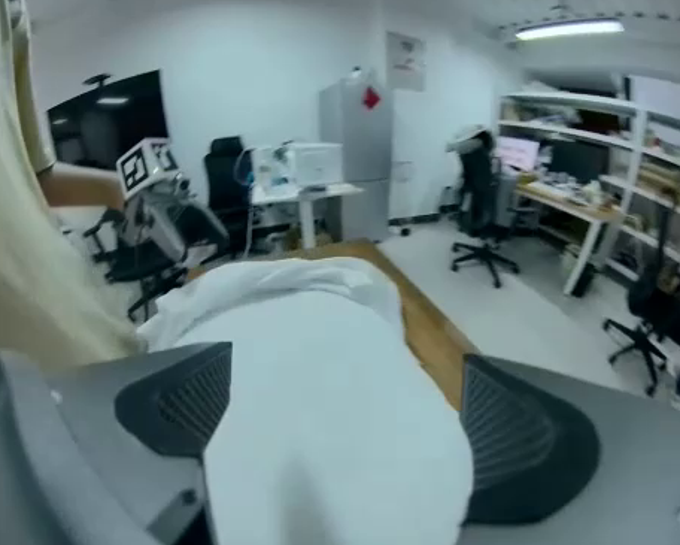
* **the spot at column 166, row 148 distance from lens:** 9.7 inches
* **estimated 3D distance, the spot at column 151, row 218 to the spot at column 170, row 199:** 1.7 inches
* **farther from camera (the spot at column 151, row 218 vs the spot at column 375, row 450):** the spot at column 151, row 218
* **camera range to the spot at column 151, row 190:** 9.1 inches
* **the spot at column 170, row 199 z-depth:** 9.8 inches
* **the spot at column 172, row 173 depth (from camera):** 9.9 inches
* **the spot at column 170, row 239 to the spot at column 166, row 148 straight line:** 5.7 inches
